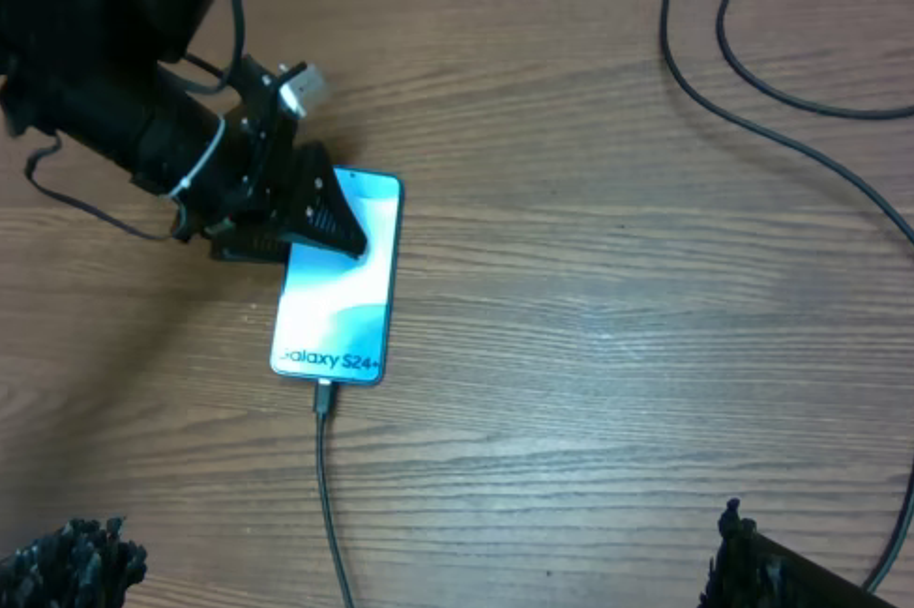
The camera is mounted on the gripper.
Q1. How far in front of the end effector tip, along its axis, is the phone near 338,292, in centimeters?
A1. 33.3 centimeters ahead.

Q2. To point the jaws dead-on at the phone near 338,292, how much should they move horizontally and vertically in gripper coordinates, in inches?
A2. Go 2.4 inches left and 3.2 inches down.

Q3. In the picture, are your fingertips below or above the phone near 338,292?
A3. In the picture, the fingertips are below the phone near 338,292.

